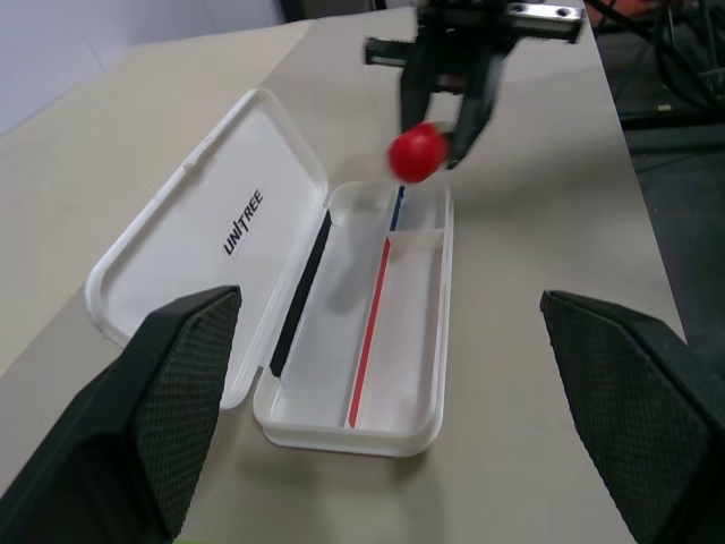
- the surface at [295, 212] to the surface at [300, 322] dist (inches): 3.2
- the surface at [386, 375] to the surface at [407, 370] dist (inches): 0.4
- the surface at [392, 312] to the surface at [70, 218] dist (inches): 13.8
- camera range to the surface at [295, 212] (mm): 308
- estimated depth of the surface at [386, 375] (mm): 236
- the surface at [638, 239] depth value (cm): 26.7
